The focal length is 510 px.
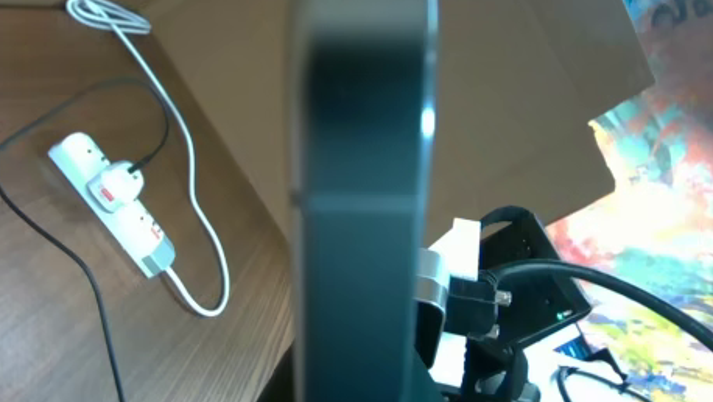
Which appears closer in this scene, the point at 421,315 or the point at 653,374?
the point at 421,315

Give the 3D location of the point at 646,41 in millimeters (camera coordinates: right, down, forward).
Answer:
(1352, -744, 2316)

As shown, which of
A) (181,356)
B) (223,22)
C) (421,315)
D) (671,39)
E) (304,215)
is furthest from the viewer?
(671,39)

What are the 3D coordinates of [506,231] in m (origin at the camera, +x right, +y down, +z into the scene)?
(0.082, 0.016, 0.279)

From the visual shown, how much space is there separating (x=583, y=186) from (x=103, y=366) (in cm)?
89.7

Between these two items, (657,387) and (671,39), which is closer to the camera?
(671,39)

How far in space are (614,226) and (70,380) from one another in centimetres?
264.8

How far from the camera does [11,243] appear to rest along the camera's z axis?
0.501 metres

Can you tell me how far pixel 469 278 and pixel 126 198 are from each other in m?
0.536

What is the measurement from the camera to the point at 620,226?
2.601 m

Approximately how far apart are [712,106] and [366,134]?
9.593ft

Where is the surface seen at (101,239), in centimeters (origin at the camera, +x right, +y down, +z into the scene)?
(-31.1, 4.6, 61.2)

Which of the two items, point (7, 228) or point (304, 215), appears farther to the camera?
point (7, 228)

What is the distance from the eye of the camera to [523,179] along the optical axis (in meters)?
1.027

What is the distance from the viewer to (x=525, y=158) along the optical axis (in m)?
1.012

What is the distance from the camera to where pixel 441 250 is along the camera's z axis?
17.9 cm

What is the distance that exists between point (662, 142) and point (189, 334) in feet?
8.255

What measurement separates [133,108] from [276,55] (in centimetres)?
29.7

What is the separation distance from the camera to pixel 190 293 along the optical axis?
0.720 m

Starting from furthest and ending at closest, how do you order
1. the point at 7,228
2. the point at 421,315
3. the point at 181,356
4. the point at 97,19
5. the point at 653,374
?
1. the point at 653,374
2. the point at 97,19
3. the point at 181,356
4. the point at 7,228
5. the point at 421,315

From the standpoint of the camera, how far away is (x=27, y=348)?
0.469 m

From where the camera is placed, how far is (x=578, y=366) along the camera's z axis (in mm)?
409

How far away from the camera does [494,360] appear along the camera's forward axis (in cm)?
26.4
